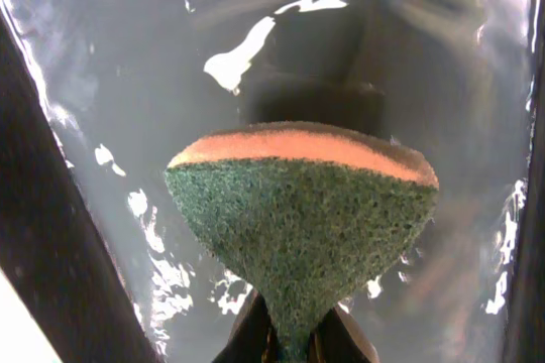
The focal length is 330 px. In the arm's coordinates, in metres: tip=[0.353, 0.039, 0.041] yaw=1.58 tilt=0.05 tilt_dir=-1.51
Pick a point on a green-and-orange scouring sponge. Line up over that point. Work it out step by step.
Green-and-orange scouring sponge: pixel (304, 216)
Going straight down, the gripper lands at: (295, 224)
Error right in the picture ≈ 0.003 m
Error up in the picture ≈ 0.037 m
Picture right, in the arm's axes = (cos(yaw), sin(yaw)) = (cos(1.58), sin(1.58)) = (-0.009, 1.000)
Picture up, in the arm's axes = (-sin(yaw), cos(yaw)) = (-1.000, -0.009)
Move = error right × picture right + error up × picture up = 0.003 × (-0.009, 1.000) + 0.037 × (-1.000, -0.009) = (-0.037, 0.003) m
Target = tip + move = (0.353, 0.039) + (-0.037, 0.003) = (0.316, 0.042) m
Length of the move = √((-0.037)² + 0.003²) = 0.037 m
Lined up already (within 0.02 m)? 0.037 ≥ 0.02, so no
